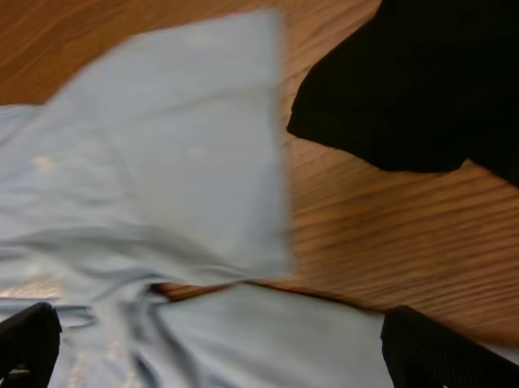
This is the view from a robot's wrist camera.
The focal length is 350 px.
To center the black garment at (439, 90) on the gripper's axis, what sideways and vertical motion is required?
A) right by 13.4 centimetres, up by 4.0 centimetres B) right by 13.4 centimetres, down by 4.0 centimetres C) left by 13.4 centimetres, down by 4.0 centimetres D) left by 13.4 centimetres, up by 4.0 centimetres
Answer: A
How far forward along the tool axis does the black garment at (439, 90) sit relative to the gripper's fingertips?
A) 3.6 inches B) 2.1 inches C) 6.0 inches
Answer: C
